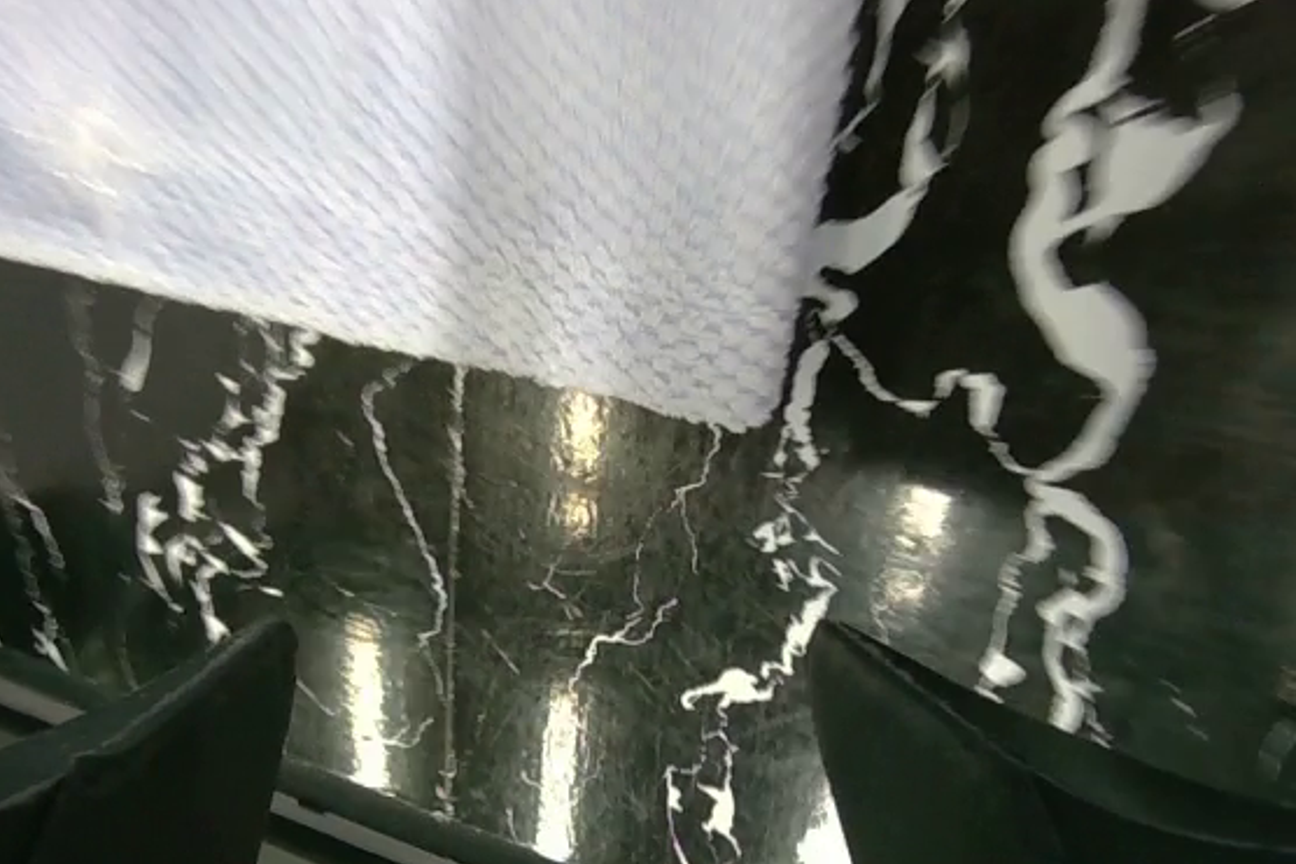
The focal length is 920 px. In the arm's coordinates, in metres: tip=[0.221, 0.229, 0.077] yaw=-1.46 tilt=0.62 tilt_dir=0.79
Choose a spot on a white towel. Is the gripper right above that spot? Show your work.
White towel: at (541, 168)
Where the gripper would land: (669, 510)
Gap right in the picture ≈ -0.019 m
Gap up in the picture ≈ 0.072 m
Picture right, in the arm's axes = (cos(yaw), sin(yaw)) = (cos(-1.46), sin(-1.46)) = (0.111, -0.994)
Picture up, in the arm's axes = (-sin(yaw), cos(yaw)) = (0.994, 0.111)
Move = gap right · picture right + gap up · picture up = -0.019 · (0.111, -0.994) + 0.072 · (0.994, 0.111) = (0.069, 0.027) m
Target = tip + move = (0.221, 0.229) + (0.069, 0.027) = (0.290, 0.256) m
Distance to move = √(0.069² + 0.027²) = 0.074 m
Lined up (within 0.02 m)? 0.074 ≥ 0.02, so no
